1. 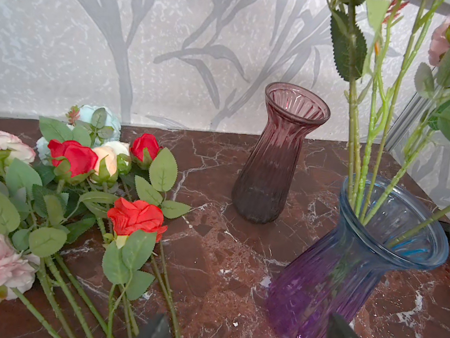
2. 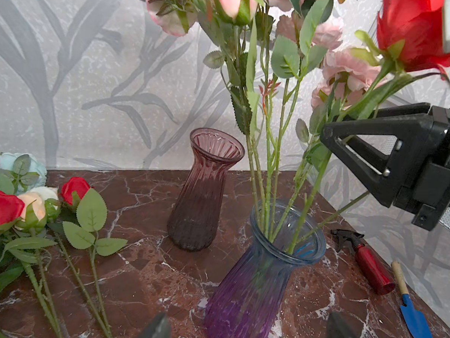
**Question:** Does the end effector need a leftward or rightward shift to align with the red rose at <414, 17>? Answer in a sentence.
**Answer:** I'm going with right.

